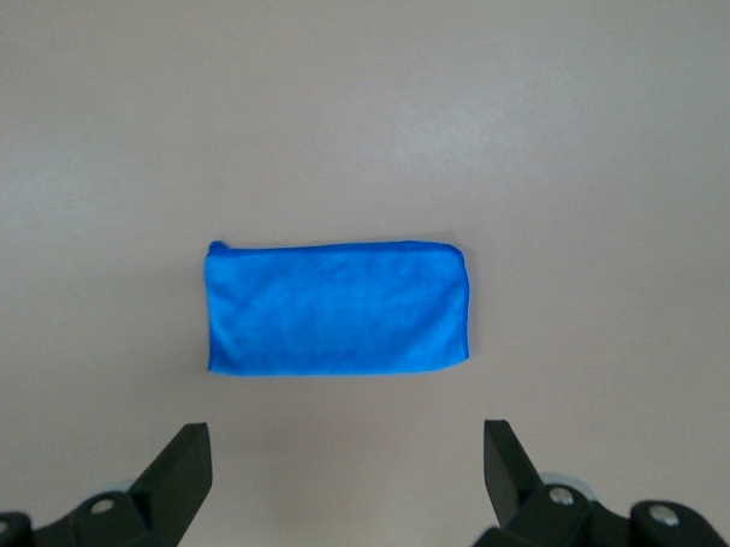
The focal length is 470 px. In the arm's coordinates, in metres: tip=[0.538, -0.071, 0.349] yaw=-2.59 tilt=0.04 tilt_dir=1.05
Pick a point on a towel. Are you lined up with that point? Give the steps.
Towel: at (337, 310)
Spot straight below the gripper: (377, 270)
Error right in the picture ≈ -0.046 m
Error up in the picture ≈ -0.047 m
Picture right, in the arm's axes = (cos(yaw), sin(yaw)) = (cos(-2.59), sin(-2.59)) = (-0.852, -0.524)
Picture up, in the arm's axes = (-sin(yaw), cos(yaw)) = (0.524, -0.852)
Move = error right × picture right + error up × picture up = -0.046 × (-0.852, -0.524) + (-0.047) × (0.524, -0.852) = (0.015, 0.064) m
New position = tip + move = (0.538, -0.071) + (0.015, 0.064) = (0.553, -0.007) m
Distance to move = √(0.015² + 0.064²) = 0.066 m
Lined up (within 0.02 m)? 0.066 ≥ 0.02, so no
